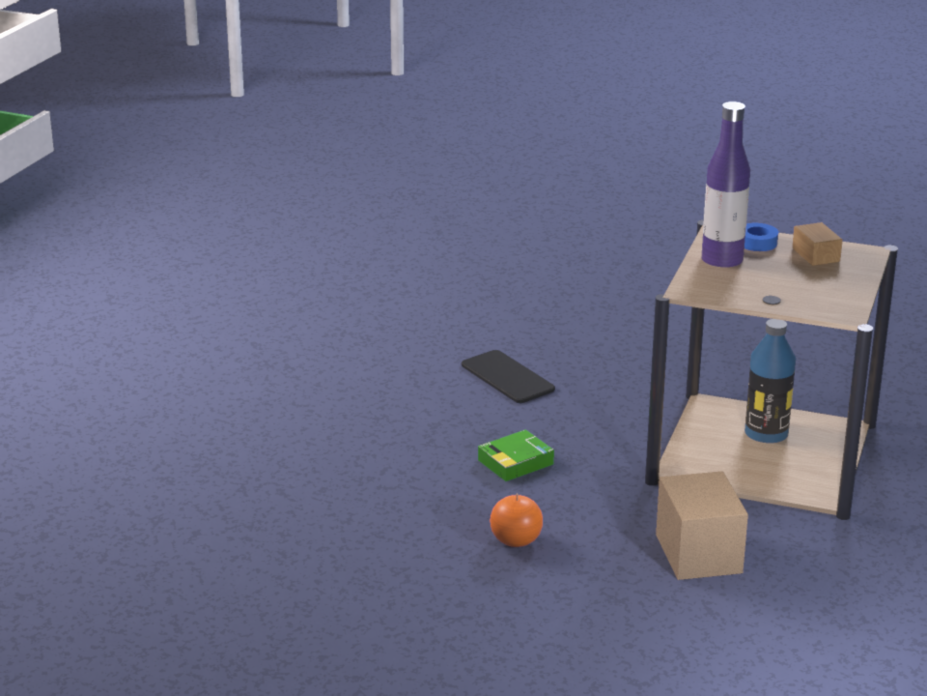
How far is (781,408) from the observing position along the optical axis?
272.5 centimetres

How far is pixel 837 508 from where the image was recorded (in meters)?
2.58

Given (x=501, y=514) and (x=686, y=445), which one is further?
(x=686, y=445)

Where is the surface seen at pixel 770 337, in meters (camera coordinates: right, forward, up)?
(0.449, 2.694, 0.015)

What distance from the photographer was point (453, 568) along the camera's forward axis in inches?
97.27

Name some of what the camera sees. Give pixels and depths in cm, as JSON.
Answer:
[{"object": "block", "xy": [817, 244], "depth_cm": 260.2}, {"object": "box", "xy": [516, 455], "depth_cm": 268.0}]

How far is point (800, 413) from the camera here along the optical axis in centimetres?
282.9

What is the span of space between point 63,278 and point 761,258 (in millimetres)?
1294

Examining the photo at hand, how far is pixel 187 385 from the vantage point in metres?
2.92

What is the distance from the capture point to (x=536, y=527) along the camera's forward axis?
8.170ft

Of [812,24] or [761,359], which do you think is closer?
[761,359]

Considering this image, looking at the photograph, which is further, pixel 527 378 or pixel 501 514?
pixel 527 378

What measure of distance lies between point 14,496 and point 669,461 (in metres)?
0.95

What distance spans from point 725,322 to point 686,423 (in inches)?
14.53

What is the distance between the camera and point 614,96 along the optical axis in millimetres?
4092

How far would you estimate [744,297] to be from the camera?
252.8 cm

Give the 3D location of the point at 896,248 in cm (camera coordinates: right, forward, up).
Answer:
(62.8, 266.9, 14.3)

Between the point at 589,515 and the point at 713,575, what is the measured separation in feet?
0.70
